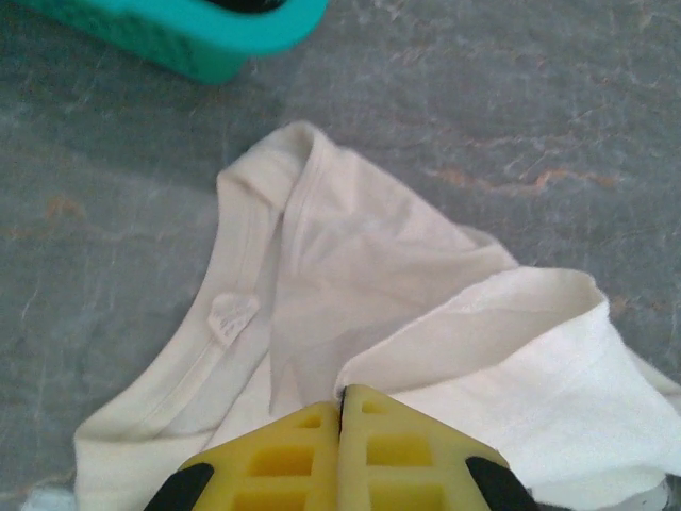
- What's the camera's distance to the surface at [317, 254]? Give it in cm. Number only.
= 23.2
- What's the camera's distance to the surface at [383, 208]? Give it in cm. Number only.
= 24.8
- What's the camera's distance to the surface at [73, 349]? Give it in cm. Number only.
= 21.2
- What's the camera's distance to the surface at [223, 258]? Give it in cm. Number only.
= 23.9
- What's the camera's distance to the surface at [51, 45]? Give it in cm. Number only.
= 22.6
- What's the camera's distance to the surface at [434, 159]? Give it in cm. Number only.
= 28.8
